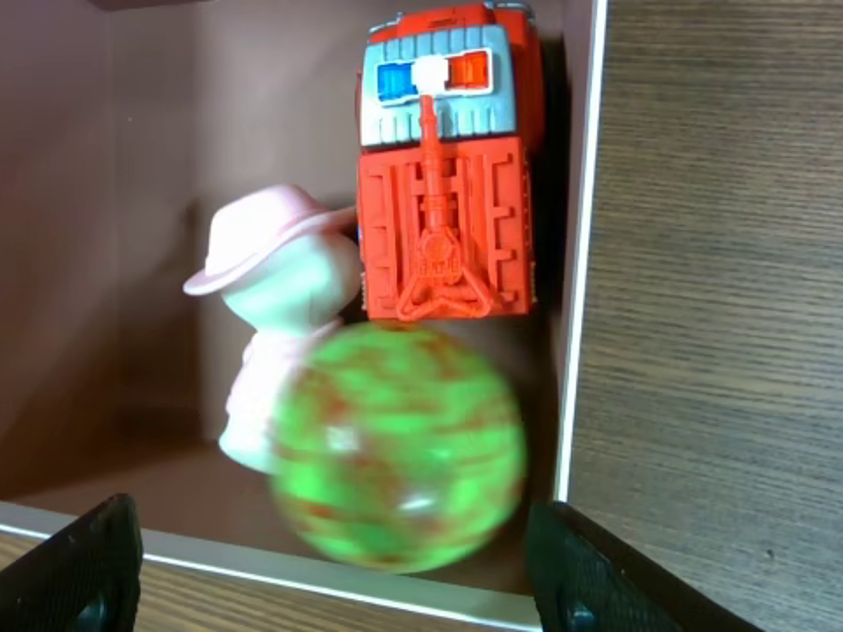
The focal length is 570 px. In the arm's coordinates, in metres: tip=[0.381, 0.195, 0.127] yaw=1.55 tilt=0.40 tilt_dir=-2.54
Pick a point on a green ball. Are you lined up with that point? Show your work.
Green ball: pixel (397, 474)
Spot straight below the gripper: (396, 431)
Gap right in the image ≈ 0.000 m
Gap up in the image ≈ -0.011 m
Image right, in the arm's axes = (cos(yaw), sin(yaw)) = (cos(1.55), sin(1.55)) = (0.021, 1.000)
Image up, in the arm's axes = (-sin(yaw), cos(yaw)) = (-1.000, 0.021)
Move = gap right · image right + gap up · image up = 0.000 · (0.021, 1.000) + (-0.011) · (-1.000, 0.021) = (0.011, 0.000) m
New position = tip + move = (0.381, 0.195) + (0.011, 0.000) = (0.392, 0.195) m
Distance to move = √(0.011² + 0.000²) = 0.011 m
Lined up (within 0.02 m)? 0.011 < 0.02, so yes
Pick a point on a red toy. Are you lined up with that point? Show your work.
Red toy: pixel (452, 81)
Spot straight below the gripper: (396, 431)
Gap right in the image ≈ 0.011 m
Gap up in the image ≈ 0.088 m
Image right, in the arm's axes = (cos(yaw), sin(yaw)) = (cos(1.55), sin(1.55)) = (0.021, 1.000)
Image up, in the arm's axes = (-sin(yaw), cos(yaw)) = (-1.000, 0.021)
Move = gap right · image right + gap up · image up = 0.011 · (0.021, 1.000) + 0.088 · (-1.000, 0.021) = (-0.088, 0.013) m
New position = tip + move = (0.381, 0.195) + (-0.088, 0.013) = (0.293, 0.208) m
Distance to move = √((-0.088)² + 0.013²) = 0.089 m
Lined up (within 0.02 m)? 0.089 ≥ 0.02, so no
